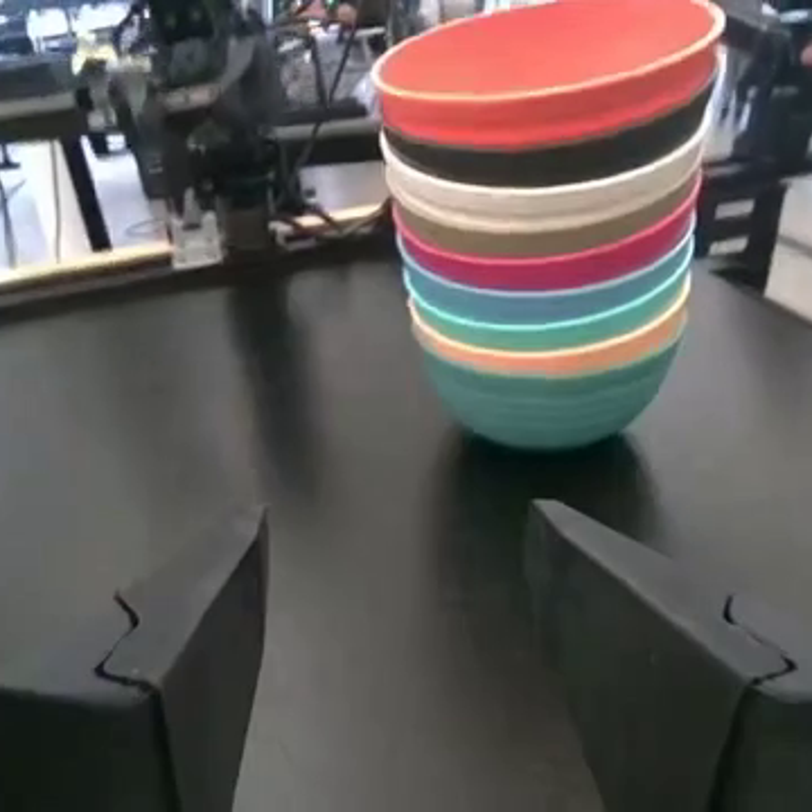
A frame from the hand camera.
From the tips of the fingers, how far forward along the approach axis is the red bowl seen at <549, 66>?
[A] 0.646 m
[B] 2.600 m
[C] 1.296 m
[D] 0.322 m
[D]
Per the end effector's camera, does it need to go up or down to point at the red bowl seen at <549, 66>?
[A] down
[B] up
[B]
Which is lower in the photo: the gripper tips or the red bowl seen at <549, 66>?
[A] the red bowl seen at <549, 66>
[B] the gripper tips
[B]
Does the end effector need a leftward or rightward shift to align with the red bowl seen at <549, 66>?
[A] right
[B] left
[A]
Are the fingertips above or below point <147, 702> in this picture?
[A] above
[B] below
[A]
